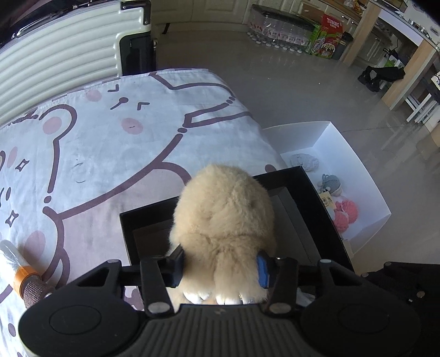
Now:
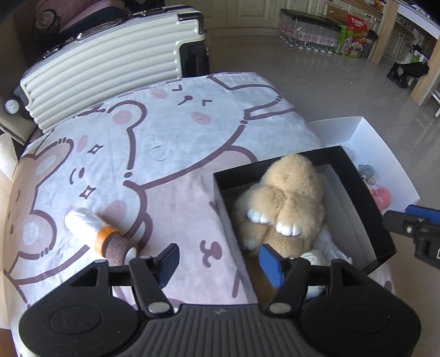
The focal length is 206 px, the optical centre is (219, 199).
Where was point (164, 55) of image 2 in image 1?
[102, 50]
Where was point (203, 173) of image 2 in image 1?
[124, 200]
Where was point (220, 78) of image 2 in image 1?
[164, 75]
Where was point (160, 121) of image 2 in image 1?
[87, 131]
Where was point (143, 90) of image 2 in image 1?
[77, 92]
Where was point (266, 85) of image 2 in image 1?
[218, 84]
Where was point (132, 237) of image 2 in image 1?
[50, 279]
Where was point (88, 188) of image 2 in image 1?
[12, 214]
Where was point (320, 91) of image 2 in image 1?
[284, 91]
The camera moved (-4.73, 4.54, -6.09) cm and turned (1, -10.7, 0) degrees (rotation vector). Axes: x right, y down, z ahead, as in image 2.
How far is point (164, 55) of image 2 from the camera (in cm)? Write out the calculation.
Match in image 1: (102, 50)
Lens distortion: too large to triangulate
Depth ≈ 37.4 cm
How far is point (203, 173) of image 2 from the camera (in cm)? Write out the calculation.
Match in image 1: (124, 200)
Lens distortion: too large to triangulate
Depth ≈ 31.6 cm
